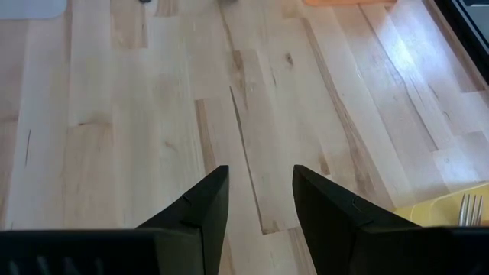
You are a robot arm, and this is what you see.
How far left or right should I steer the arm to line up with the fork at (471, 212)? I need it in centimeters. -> 23.5cm to the right, approximately.
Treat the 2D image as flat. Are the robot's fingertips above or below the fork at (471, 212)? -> In the 2D image, the robot's fingertips are above the fork at (471, 212).
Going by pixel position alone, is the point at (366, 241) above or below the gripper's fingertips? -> The point at (366, 241) appears below the gripper's fingertips in the shot.
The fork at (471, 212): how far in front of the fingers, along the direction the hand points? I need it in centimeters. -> Approximately 12.6cm.
